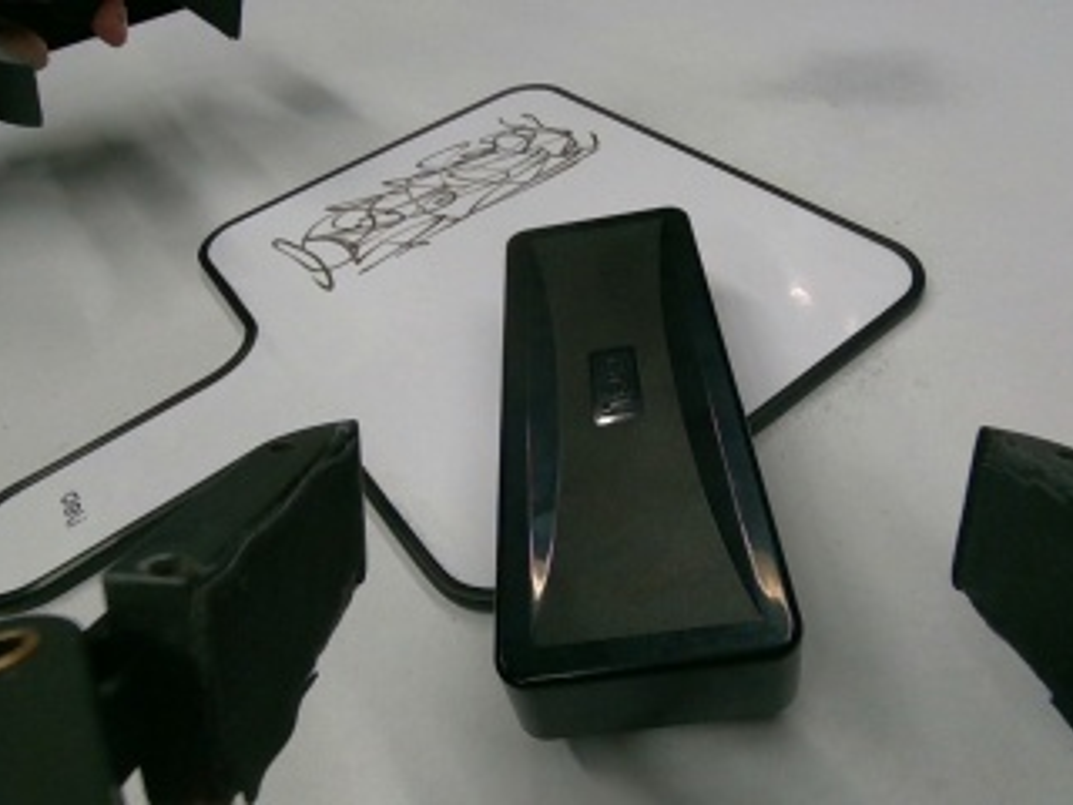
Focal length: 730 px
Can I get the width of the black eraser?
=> 48mm
